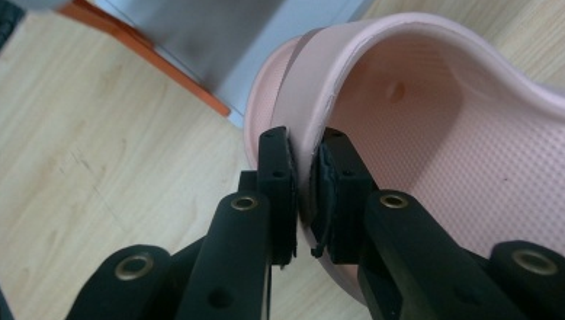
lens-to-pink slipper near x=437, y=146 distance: 170 millimeters
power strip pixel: can't see any power strip
